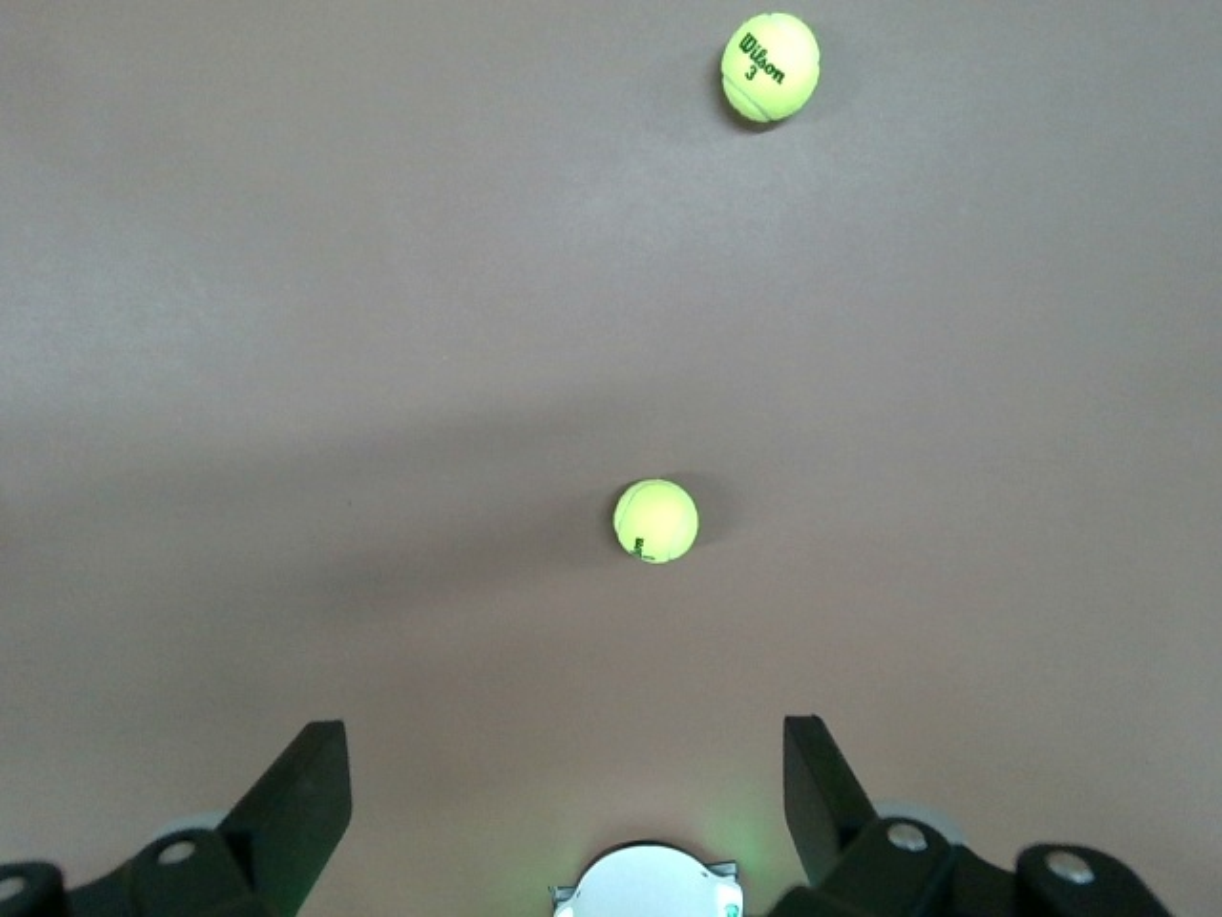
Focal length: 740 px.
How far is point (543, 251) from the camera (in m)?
0.58
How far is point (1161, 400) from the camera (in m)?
0.61
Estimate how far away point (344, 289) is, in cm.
59.1
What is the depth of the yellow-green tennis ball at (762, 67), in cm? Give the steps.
Physical size: about 6.4 cm
Edges: (722, 67), (818, 67)
Size in the image = 818 - 722 = 96 px
Distance from the camera = focal length * physical size / size in the image = 740 * 6.4 / 96 = 49.3 cm
